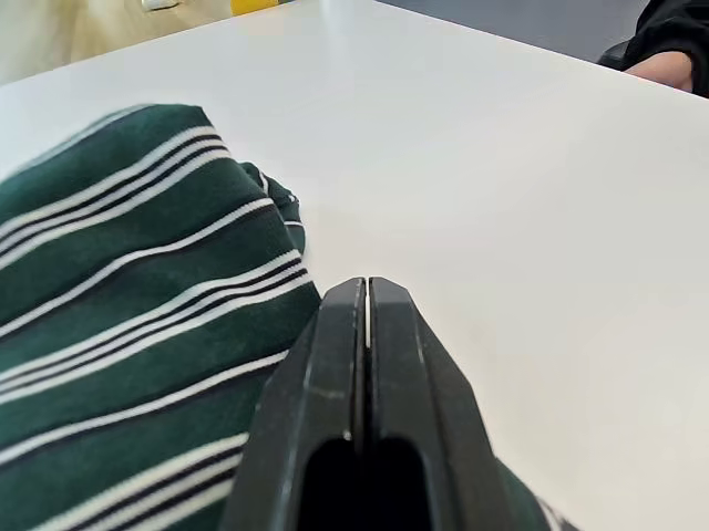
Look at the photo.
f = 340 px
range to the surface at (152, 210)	10.8 cm
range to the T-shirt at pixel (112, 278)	10.5 cm
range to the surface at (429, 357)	6.3 cm
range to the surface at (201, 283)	10.3 cm
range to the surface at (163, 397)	8.9 cm
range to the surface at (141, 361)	9.4 cm
